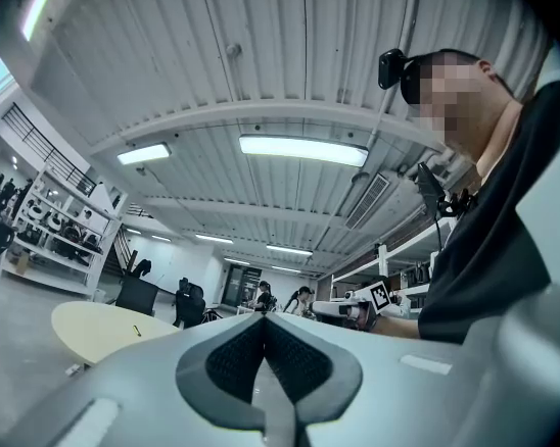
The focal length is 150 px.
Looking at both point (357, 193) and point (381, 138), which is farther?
point (357, 193)

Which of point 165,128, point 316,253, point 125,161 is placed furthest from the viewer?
point 316,253

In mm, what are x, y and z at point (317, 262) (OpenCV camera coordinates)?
(1255, 1293, 4977)

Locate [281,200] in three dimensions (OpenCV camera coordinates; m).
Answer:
(0.030, -0.415, 2.760)

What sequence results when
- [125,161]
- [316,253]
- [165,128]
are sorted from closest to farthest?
[165,128] < [125,161] < [316,253]

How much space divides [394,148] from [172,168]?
3.342 metres

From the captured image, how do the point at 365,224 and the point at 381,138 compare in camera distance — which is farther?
the point at 365,224

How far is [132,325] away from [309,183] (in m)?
2.564

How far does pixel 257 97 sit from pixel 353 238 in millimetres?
3392

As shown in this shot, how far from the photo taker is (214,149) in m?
1.920

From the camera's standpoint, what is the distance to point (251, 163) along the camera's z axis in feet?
6.914

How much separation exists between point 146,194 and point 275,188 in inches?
139.48

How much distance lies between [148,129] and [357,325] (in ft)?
8.406

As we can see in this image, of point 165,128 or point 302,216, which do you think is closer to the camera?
point 165,128

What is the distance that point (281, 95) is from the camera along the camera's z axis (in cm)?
125.1

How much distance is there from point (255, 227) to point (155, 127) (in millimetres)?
3005

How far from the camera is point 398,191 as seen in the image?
1634 millimetres

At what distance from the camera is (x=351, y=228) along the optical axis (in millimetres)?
2610

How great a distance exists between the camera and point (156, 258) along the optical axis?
4.632 metres

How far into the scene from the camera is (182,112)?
4.423 feet

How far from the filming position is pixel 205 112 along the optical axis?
1.275 m

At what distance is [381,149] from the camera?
1558 mm

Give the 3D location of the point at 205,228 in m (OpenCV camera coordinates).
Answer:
(-2.335, 0.124, 4.510)
